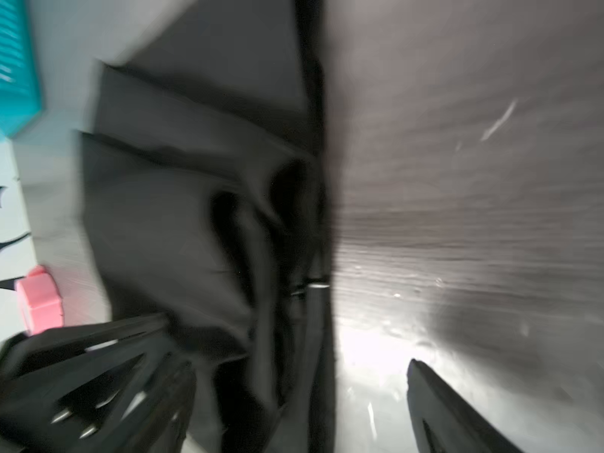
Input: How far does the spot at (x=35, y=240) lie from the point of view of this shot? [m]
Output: 0.514m
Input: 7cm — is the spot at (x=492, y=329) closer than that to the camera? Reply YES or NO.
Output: NO
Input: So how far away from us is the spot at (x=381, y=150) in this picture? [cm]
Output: 10.7cm
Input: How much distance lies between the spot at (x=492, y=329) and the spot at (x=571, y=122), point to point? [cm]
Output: 6.7cm
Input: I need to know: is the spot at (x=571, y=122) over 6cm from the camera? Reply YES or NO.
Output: YES
